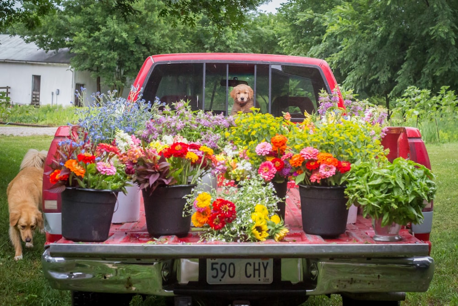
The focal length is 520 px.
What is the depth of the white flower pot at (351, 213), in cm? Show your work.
Edges: (353, 204), (351, 224)
True size: about 11.8 cm
Size in the image = sqrt((353 - 351)^2 + (224 - 204)^2) = 20 px
Distance from the camera = focal length * true size / size in the image = 520 * 11.8 / 20 = 306.8 cm
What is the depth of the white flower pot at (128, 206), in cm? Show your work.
Edges: (133, 183), (130, 222)
True size: about 23.3 cm
Size in the image = sqrt((133 - 130)^2 + (222 - 183)^2) = 39 px
Distance from the camera = focal length * true size / size in the image = 520 * 23.3 / 39 = 310.7 cm
